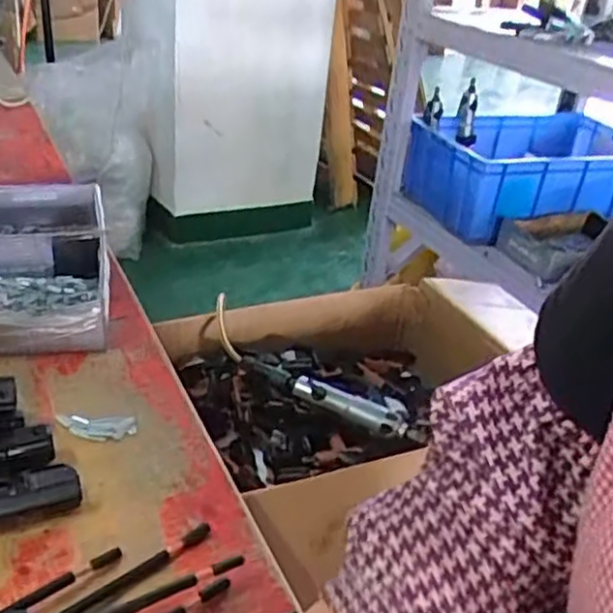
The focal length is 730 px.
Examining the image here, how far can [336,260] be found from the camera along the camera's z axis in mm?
2821

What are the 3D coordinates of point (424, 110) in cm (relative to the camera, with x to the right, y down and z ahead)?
(29.5, -49.1, 183.7)

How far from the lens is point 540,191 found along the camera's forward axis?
1691 mm

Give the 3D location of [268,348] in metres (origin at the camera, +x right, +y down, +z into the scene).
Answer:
(-0.059, 0.064, 1.121)

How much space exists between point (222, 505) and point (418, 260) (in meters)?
1.545

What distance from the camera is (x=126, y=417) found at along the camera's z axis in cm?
71.1

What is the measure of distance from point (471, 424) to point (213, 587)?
0.891 ft

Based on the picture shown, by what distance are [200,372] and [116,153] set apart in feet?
6.493

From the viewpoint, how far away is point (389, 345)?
1.210 metres

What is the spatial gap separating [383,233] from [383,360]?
2.831 ft

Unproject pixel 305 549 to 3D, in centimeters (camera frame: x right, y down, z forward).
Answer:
(-0.1, 24.7, 74.4)

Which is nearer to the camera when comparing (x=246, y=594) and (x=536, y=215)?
(x=246, y=594)

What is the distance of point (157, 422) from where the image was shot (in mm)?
713

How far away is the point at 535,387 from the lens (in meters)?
0.375

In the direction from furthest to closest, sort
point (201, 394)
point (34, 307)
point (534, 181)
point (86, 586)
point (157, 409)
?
point (534, 181), point (201, 394), point (34, 307), point (157, 409), point (86, 586)

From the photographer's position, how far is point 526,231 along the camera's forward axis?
1721mm

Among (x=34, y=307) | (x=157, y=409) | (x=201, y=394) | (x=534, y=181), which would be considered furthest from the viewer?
(x=534, y=181)

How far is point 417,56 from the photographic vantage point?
71.32 inches

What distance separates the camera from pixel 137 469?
0.656 metres

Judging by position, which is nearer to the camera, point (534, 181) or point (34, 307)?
point (34, 307)

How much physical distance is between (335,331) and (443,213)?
71.3cm

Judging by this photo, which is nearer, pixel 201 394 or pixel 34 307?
pixel 34 307
